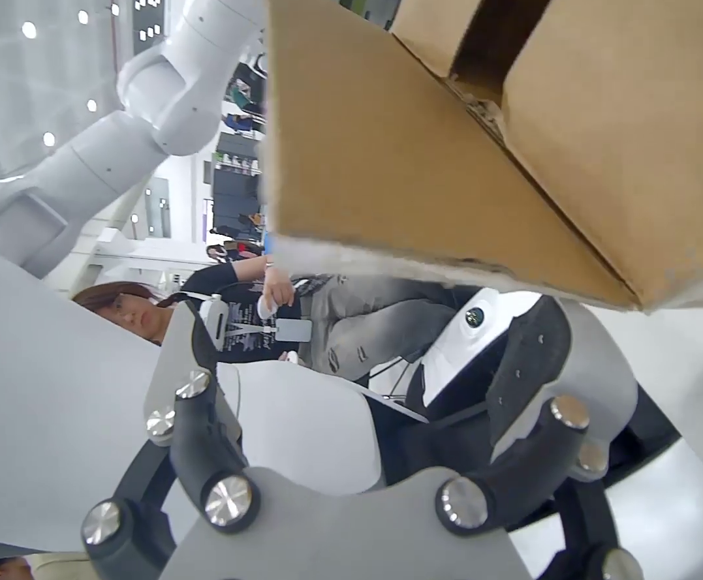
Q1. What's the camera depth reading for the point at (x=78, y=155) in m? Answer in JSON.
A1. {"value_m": 0.404}

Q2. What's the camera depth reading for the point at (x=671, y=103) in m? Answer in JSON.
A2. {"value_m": 0.075}

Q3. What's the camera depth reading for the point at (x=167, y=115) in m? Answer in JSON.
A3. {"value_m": 0.407}

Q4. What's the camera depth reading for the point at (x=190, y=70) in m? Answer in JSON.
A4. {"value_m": 0.379}

